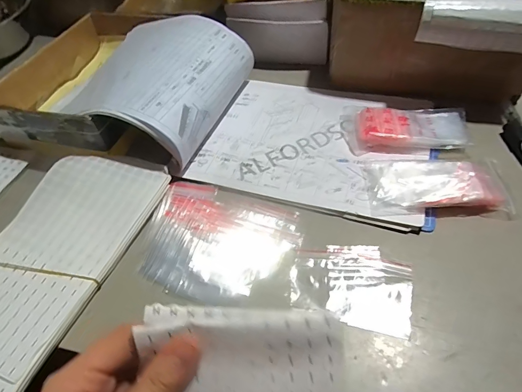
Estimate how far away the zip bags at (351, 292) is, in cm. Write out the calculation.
Opposite edges: (289, 272), (411, 302)
Real size ≈ 11.3 cm
Apparent size = √((411 − 289)² + (302 − 272)²) = 126 px
Focal length ≈ 350 px
Depth = focal length × real size / apparent size = 350 × 11.3 / 126 = 31.4 cm
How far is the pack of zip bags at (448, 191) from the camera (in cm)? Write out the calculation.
Opposite edges: (368, 186), (508, 190)
Real size ≈ 14.6 cm
Apparent size = √((508 − 368)² + (190 − 186)²) = 140 px
Depth = focal length × real size / apparent size = 350 × 14.6 / 140 = 36.5 cm
